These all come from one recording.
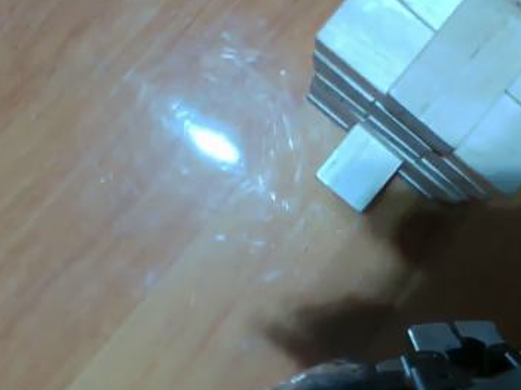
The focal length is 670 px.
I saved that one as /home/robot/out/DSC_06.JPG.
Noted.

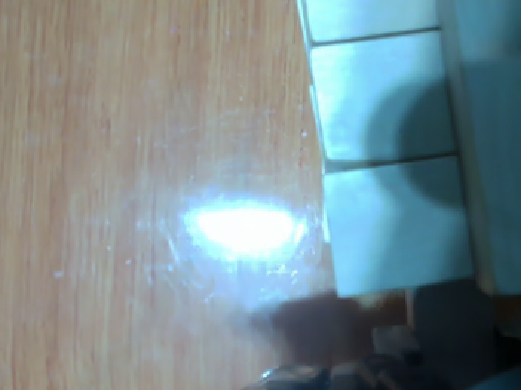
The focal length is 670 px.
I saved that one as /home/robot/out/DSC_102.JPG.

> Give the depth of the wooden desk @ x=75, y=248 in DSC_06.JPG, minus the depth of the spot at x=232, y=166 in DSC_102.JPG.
7.2 centimetres
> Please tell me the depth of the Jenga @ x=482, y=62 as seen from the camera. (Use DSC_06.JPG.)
around 17.7 centimetres
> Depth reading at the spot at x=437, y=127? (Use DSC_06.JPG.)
around 17.9 centimetres
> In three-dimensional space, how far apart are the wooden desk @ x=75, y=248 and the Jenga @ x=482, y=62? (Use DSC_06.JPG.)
around 21.1 centimetres
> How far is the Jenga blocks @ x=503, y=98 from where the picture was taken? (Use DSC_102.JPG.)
around 11.5 centimetres
